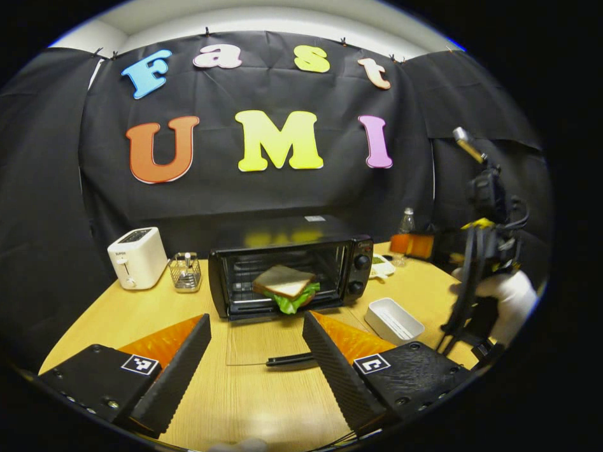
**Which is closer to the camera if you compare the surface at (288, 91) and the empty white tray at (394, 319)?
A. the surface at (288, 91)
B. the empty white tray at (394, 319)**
B. the empty white tray at (394, 319)

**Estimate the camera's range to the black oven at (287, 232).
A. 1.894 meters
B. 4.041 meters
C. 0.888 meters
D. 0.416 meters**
D. 0.416 meters

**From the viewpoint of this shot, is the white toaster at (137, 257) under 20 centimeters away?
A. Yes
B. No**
B. No

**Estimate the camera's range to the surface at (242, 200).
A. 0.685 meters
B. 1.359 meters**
A. 0.685 meters

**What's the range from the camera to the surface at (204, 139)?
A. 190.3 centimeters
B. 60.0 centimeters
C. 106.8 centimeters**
B. 60.0 centimeters

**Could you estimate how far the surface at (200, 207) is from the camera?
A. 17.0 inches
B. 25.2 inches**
B. 25.2 inches

